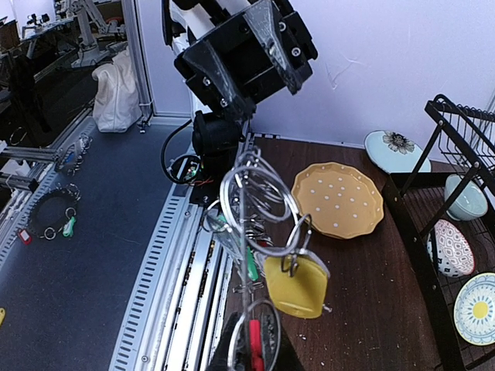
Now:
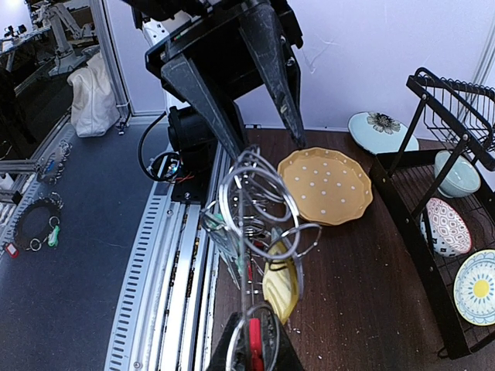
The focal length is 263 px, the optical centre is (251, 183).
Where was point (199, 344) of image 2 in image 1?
[206, 343]
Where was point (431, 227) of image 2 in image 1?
[438, 247]
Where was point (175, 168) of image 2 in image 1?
[194, 171]
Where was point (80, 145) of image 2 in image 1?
[101, 140]
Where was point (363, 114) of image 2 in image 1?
[380, 133]
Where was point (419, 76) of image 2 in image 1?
[437, 102]
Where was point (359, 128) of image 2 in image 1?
[374, 146]
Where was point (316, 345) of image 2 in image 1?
[320, 351]
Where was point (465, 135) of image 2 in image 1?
[476, 163]
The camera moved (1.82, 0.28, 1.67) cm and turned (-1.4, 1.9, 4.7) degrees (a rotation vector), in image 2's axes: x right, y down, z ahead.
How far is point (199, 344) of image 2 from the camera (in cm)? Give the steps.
Same point in image 1: (206, 343)
Lens distortion: too large to triangulate
Depth ≈ 32.1 cm
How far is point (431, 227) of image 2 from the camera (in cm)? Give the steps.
Same point in image 1: (438, 247)
Lens distortion: too large to triangulate
Depth ≈ 34.4 cm
